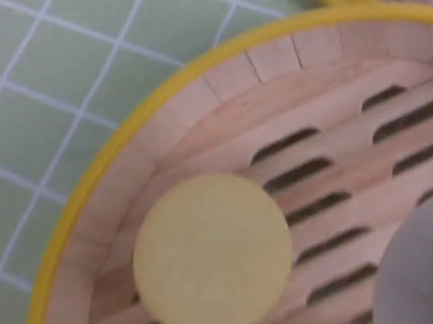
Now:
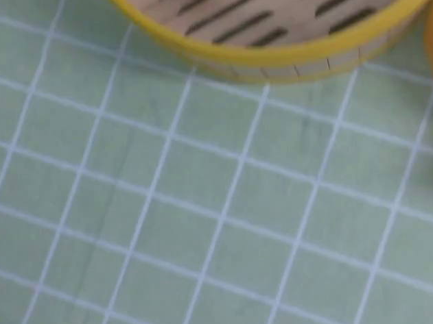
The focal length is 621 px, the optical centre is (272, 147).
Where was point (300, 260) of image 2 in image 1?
out of view
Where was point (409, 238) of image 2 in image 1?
out of view
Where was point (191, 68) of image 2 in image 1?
out of view
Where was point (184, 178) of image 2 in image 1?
out of view
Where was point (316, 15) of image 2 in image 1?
out of view
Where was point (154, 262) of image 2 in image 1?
out of view
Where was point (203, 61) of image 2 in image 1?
out of view
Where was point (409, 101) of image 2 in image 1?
out of view
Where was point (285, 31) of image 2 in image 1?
out of view
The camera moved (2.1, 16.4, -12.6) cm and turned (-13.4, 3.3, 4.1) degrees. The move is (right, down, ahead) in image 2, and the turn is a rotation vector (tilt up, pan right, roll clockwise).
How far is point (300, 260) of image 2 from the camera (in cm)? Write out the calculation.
Match in image 1: out of view, so can't triangulate
Depth ≈ 37.1 cm
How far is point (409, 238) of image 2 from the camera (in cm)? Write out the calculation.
Match in image 1: out of view, so can't triangulate
Depth ≈ 36.1 cm
